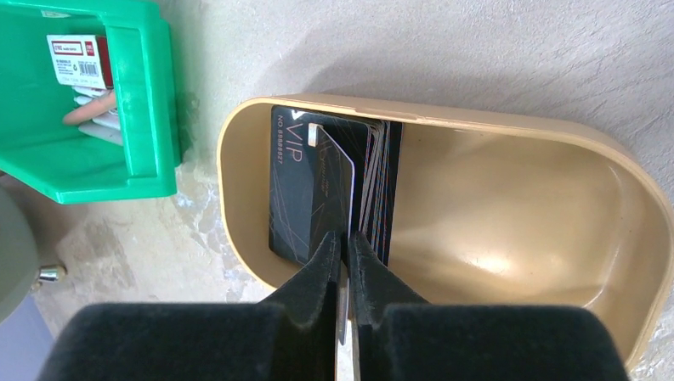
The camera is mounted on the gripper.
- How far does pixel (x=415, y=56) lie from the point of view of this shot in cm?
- roughly 16.7 cm
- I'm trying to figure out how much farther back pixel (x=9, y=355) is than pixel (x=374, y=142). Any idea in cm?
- roughly 46.8 cm
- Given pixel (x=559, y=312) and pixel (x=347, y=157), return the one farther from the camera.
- pixel (x=347, y=157)
